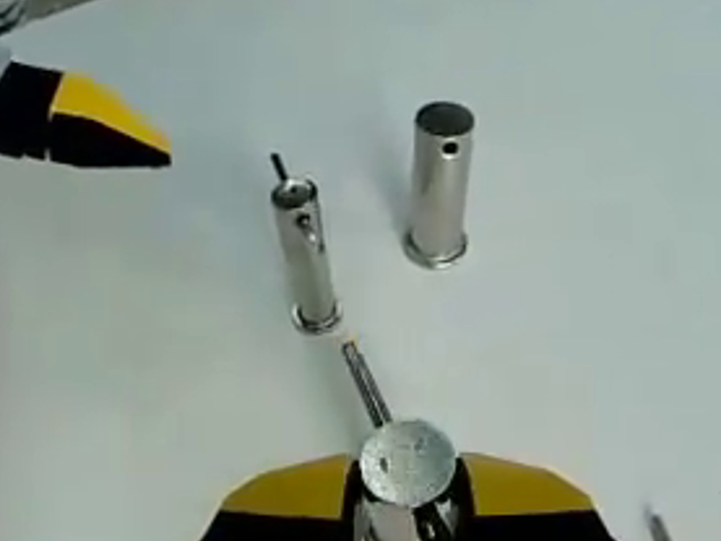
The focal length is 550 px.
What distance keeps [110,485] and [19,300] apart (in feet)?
0.33

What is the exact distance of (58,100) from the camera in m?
0.16

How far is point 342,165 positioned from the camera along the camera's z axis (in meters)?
0.26

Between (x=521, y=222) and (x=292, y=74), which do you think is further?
(x=292, y=74)

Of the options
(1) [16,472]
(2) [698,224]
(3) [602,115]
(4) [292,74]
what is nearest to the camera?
(1) [16,472]

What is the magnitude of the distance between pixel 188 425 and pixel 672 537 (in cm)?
16.5

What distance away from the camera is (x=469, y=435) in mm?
173

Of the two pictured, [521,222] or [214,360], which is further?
[521,222]

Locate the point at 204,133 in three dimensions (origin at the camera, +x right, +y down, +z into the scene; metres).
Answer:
(-0.083, -0.071, 0.278)

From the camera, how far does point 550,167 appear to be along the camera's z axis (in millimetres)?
249

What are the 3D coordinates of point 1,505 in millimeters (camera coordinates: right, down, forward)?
(-129, 88, 156)

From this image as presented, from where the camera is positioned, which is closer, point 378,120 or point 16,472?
point 16,472

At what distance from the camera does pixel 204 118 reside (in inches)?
11.29

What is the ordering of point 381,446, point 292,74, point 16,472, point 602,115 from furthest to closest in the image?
point 292,74, point 602,115, point 16,472, point 381,446

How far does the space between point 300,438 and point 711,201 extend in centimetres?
21.7

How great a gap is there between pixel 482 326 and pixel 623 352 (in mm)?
54

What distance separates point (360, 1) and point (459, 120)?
0.25 meters

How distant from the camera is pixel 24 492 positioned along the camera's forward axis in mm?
160

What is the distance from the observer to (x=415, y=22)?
0.34 m

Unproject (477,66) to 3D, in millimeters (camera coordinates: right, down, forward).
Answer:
(69, -120, 307)

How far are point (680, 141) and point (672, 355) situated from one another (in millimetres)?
139

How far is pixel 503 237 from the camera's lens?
22.4cm

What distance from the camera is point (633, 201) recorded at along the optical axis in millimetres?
233
